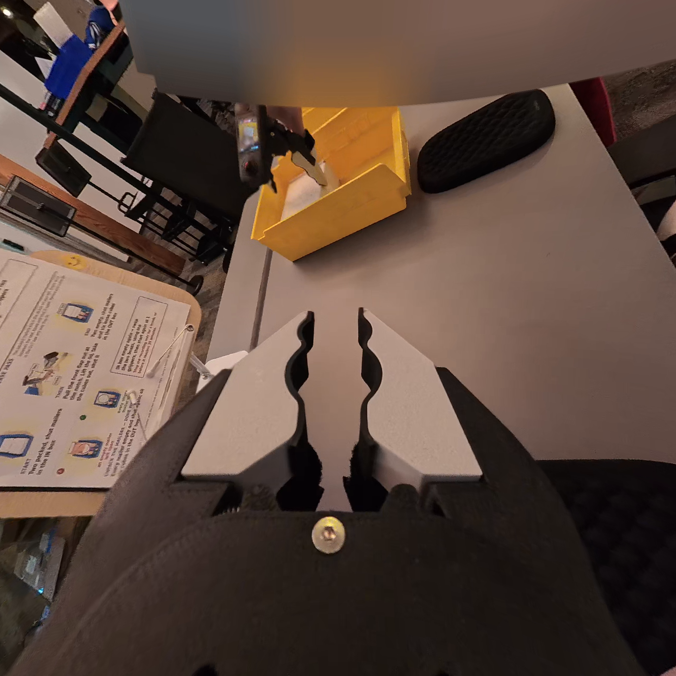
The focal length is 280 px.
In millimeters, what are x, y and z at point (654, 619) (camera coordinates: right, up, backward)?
(208, -185, -186)

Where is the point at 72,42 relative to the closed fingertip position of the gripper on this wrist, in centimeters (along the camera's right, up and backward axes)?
(-147.0, 162.4, -141.9)

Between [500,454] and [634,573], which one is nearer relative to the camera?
[500,454]

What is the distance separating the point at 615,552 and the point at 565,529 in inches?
9.82

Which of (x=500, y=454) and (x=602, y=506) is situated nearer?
(x=500, y=454)

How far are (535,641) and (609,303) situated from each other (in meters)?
0.347

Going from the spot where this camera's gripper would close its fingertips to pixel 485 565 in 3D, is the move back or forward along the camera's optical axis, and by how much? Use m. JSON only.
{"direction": "back", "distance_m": 0.106}

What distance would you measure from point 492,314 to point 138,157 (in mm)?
1074

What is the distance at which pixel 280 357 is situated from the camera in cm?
10.0

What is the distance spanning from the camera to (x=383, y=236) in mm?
491

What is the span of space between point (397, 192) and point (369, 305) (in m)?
0.183

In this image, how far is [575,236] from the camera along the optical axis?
31.9cm

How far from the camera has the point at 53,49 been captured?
1.541 meters

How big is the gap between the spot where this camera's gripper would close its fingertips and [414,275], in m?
0.305

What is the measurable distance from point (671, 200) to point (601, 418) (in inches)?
15.95

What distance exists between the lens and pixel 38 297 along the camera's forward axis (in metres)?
0.382

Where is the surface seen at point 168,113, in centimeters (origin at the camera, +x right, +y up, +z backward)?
(-59.8, 79.5, -100.3)

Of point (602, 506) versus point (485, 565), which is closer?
point (485, 565)

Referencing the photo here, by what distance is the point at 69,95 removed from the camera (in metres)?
1.654

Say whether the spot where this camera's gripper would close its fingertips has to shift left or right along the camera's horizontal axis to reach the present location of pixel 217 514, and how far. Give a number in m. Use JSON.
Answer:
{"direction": "left", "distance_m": 0.024}

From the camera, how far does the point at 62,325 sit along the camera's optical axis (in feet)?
1.268

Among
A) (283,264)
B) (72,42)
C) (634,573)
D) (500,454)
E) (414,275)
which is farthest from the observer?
(72,42)

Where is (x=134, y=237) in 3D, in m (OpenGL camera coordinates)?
(-1.911, 0.946, -2.661)

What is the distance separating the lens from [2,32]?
171.74 inches

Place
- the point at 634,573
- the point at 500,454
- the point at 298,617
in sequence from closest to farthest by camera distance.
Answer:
the point at 298,617 < the point at 500,454 < the point at 634,573

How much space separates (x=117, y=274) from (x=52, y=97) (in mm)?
2326

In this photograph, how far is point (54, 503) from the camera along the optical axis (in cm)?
33.2
